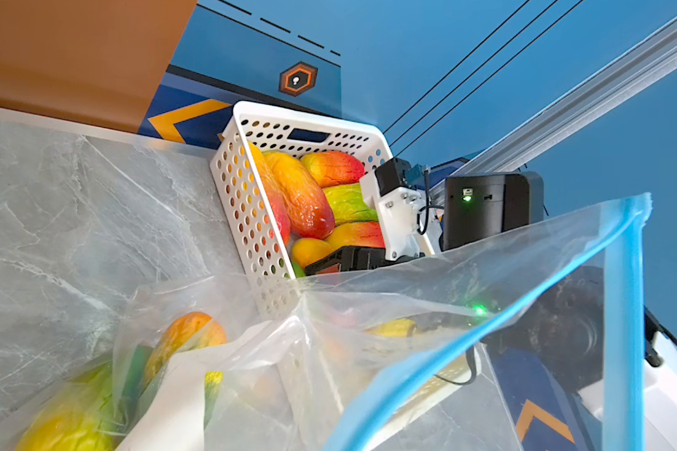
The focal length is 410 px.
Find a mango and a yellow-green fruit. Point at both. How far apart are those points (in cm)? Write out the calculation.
Mango: at (309, 212), depth ≈ 48.3 cm
Yellow-green fruit: at (68, 442), depth ≈ 25.8 cm
Offset across the image ≈ 22.7 cm
Depth offset = 48.3 - 25.8 = 22.5 cm
Distance = sqrt(offset across the image^2 + depth offset^2) = sqrt(22.7^2 + 22.5^2) = 32.0 cm
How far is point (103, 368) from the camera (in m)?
0.326
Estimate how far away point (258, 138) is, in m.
0.477
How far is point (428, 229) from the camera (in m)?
0.433
